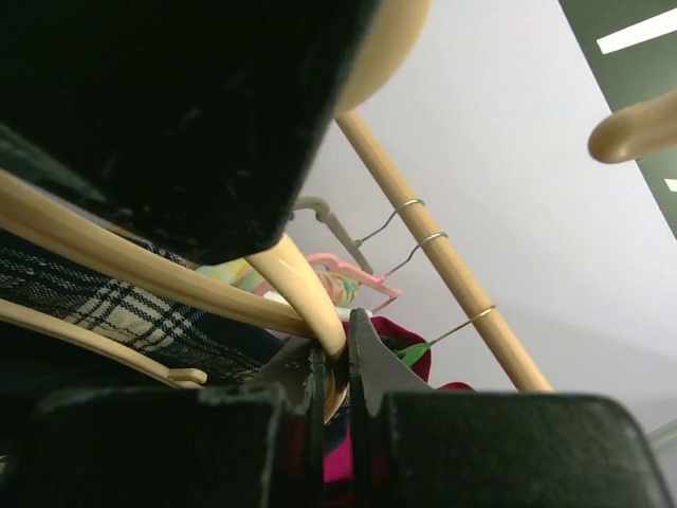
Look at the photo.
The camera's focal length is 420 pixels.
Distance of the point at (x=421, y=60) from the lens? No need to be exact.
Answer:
65 centimeters from the camera.
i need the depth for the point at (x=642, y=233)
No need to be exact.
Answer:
The point at (x=642, y=233) sits about 71 centimeters away.
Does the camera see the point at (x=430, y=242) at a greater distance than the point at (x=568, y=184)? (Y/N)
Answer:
N
